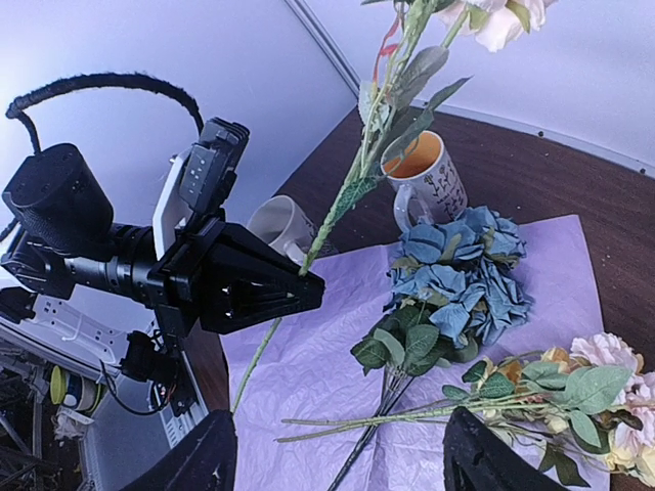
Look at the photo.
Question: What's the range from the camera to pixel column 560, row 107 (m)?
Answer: 0.421 m

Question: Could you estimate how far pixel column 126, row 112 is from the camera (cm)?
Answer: 57.5 cm

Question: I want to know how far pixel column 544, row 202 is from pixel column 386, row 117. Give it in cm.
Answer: 36.6 cm

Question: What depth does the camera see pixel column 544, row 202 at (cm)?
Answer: 41.1 cm

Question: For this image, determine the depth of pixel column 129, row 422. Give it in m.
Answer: 0.641 m

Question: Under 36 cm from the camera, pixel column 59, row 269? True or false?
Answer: true

